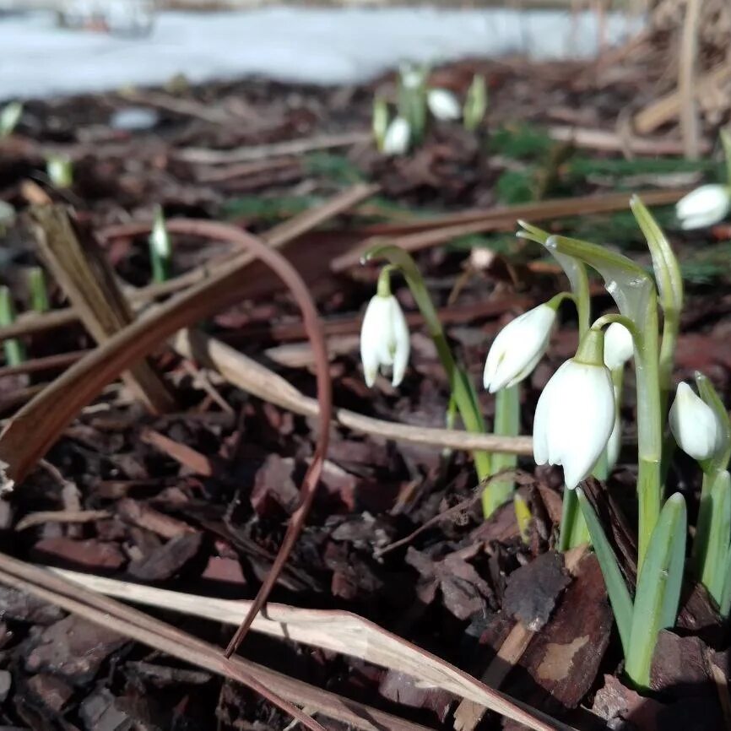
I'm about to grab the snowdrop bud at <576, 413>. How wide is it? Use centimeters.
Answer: 1.2 centimeters
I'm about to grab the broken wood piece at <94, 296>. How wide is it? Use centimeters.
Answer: 1.1 centimeters
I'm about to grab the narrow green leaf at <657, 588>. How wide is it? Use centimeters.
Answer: 0.7 centimeters
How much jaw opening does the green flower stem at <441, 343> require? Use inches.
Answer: 0.1 inches
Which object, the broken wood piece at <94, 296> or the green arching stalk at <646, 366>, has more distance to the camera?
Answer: the broken wood piece
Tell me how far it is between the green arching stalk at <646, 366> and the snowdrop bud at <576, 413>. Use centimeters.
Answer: 1.5 centimeters
